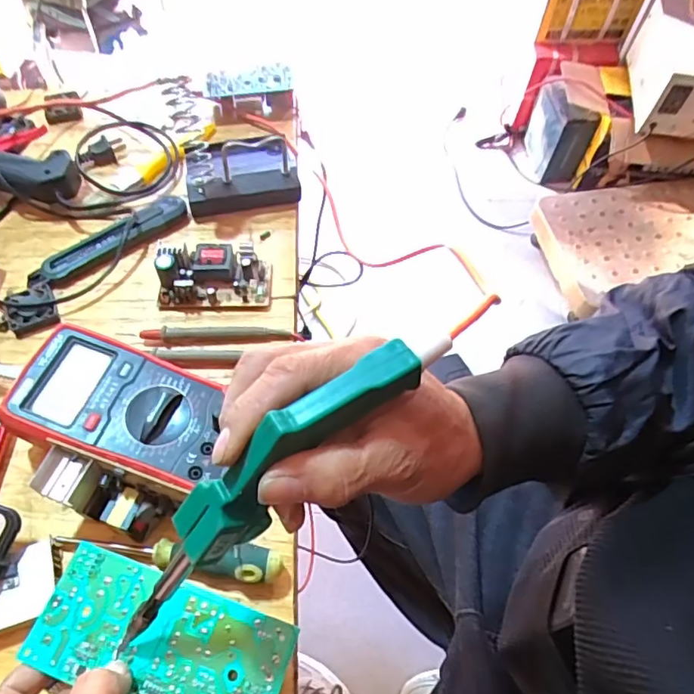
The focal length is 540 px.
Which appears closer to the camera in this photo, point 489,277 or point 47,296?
point 47,296

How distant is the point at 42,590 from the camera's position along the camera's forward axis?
0.319 metres

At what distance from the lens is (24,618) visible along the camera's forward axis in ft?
1.015

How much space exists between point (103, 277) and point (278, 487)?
0.347 m

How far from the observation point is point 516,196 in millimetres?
1387

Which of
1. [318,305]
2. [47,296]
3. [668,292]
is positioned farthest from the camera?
[318,305]

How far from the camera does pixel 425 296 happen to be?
1158 millimetres

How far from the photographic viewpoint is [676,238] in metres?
1.200

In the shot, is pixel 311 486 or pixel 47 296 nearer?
pixel 311 486

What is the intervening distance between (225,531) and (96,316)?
30.6cm

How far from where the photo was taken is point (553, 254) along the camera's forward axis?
46.13 inches

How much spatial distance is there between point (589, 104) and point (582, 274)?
0.409m

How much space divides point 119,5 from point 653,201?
1.164 meters

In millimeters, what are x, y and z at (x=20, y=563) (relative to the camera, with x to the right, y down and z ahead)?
(-213, 141, 321)

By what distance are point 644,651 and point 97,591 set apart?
294 millimetres

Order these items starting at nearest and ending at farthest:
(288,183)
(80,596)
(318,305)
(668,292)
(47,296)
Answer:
(80,596)
(668,292)
(47,296)
(288,183)
(318,305)

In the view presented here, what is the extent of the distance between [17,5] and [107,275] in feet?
3.370

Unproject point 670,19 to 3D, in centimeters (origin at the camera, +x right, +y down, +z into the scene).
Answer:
(61.5, -62.8, 118.5)

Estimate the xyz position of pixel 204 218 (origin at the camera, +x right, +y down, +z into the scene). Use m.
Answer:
(-0.141, -0.123, 0.526)

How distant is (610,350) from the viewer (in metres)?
0.313

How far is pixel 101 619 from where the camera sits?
290 millimetres

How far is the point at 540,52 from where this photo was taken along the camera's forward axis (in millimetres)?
1361

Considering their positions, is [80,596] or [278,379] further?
[80,596]
